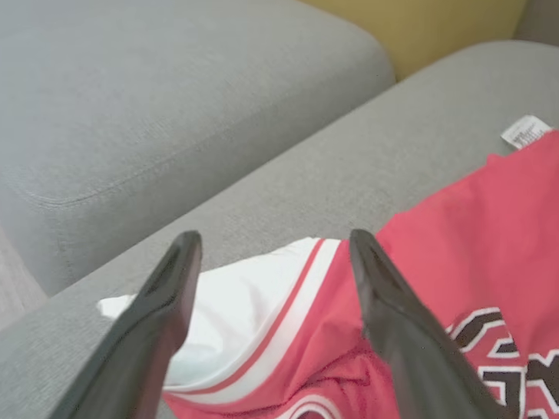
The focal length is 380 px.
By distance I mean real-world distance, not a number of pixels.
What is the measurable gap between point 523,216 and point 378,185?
9.8 cm

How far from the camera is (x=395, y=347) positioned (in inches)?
2.99

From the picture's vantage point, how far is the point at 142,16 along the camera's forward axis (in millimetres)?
562

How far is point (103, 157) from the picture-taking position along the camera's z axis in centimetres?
37.6

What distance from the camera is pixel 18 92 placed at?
452 mm

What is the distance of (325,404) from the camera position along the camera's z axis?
161 millimetres

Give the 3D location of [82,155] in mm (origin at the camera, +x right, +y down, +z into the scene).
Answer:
(-201, -56, 377)

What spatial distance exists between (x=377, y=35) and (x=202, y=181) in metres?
0.41

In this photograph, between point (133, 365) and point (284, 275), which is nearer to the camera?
point (133, 365)

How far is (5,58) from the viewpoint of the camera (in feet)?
1.68

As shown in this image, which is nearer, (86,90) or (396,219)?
(396,219)

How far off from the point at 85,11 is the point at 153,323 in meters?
0.68

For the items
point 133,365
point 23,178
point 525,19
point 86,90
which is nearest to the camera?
point 133,365

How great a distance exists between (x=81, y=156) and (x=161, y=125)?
8.8cm

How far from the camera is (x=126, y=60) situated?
47.4 cm

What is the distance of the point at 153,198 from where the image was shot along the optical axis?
15.21 inches

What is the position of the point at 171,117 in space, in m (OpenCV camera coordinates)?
(-0.120, -0.102, 0.413)

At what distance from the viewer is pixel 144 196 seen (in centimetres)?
38.2

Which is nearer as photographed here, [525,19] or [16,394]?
[16,394]

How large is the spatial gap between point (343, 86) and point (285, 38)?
0.11 m

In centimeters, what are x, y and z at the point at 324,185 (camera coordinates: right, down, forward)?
(3.6, -2.0, 30.2)

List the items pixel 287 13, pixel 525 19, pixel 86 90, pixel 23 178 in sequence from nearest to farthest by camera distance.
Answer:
pixel 23 178
pixel 86 90
pixel 287 13
pixel 525 19

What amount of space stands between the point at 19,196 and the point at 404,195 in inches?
14.45
